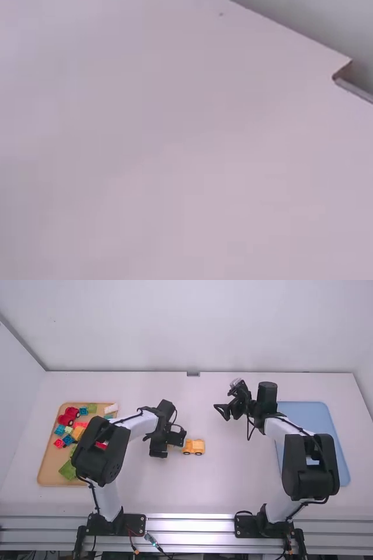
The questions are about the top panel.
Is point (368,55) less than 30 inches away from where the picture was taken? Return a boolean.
true
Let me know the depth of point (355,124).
roughly 13.4 inches
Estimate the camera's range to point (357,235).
roughly 11.1 inches
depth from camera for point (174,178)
roughly 12.9 inches
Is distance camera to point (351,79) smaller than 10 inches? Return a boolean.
false
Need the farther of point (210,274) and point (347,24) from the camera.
point (347,24)
